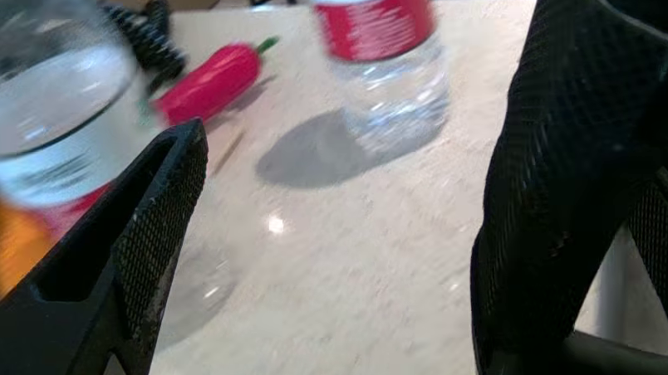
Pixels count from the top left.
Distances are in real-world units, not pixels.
<question>How far are pixel (219, 33) and pixel (214, 159) from each other?</question>
<answer>18cm</answer>
<question>What's the z-distance of pixel (214, 159) from the camera?</question>
<answer>35cm</answer>
<question>how far away is pixel (222, 56) from the camera in this shot</question>
<answer>37cm</answer>
<question>which is nearer, pixel (222, 238) or pixel (129, 250)</question>
<answer>pixel (129, 250)</answer>
<question>Where along the depth axis is pixel (239, 328), counting from the camera?</question>
<answer>25cm</answer>
<question>how far between pixel (592, 145) and pixel (129, 250)</question>
<answer>6cm</answer>
<question>Between pixel (219, 33) and pixel (592, 145), which is nearer the lens?</question>
<answer>pixel (592, 145)</answer>
